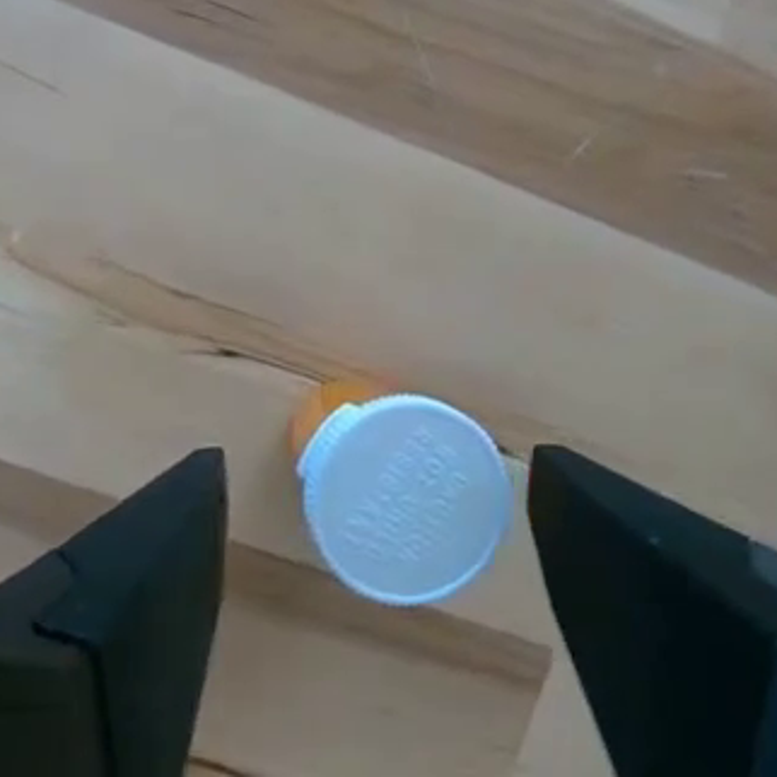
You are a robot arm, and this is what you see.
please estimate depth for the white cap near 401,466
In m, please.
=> 0.100 m
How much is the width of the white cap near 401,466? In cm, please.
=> 2.6 cm
